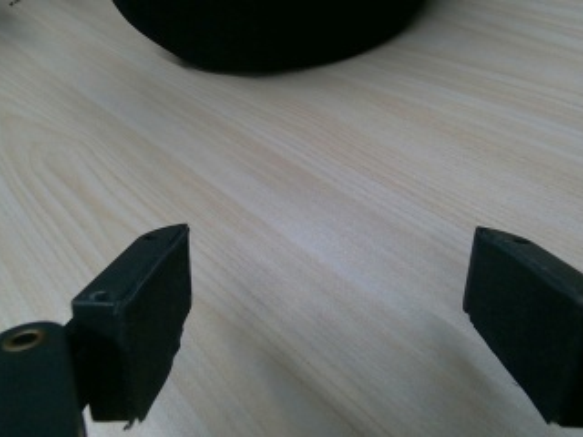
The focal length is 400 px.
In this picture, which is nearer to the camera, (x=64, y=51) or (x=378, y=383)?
(x=378, y=383)

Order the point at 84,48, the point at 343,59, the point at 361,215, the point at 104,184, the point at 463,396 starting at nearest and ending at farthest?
the point at 463,396
the point at 361,215
the point at 104,184
the point at 343,59
the point at 84,48

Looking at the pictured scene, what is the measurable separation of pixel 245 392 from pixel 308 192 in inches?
2.96

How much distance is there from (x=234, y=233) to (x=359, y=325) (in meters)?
0.057

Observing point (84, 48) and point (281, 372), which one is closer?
point (281, 372)

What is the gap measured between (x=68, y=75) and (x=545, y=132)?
245 mm

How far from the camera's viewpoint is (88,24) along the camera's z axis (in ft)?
0.843

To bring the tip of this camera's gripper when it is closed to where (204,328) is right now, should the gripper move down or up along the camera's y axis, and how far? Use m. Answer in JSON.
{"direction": "down", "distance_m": 0.028}

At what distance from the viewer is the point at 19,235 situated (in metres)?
0.166

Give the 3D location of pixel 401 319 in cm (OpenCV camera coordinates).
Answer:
(3.4, 3.1, 12.3)

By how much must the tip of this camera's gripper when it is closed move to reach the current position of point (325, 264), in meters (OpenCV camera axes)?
(0.004, 0.007, 0.024)

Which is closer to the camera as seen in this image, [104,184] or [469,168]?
[469,168]

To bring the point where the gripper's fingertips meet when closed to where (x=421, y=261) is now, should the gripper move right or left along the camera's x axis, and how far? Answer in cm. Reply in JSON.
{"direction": "right", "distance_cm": 3.5}

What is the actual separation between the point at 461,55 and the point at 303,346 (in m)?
0.152

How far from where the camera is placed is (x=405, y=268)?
0.431 feet

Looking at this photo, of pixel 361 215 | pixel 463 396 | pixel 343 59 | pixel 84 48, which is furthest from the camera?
pixel 84 48

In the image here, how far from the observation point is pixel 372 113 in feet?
0.566

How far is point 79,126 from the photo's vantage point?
20.0cm

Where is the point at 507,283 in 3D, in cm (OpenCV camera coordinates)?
(4.4, 1.3, 8.0)

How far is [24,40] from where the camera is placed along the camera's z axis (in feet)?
0.849

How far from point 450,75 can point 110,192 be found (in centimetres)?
16.0

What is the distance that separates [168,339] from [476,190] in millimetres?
117

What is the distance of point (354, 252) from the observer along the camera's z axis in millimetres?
138

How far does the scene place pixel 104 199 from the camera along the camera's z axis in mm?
169

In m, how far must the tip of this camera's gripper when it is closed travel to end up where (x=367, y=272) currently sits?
0.028

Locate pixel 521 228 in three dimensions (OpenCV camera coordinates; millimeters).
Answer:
(78, 3, 133)

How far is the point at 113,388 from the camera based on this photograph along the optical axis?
6.6 cm
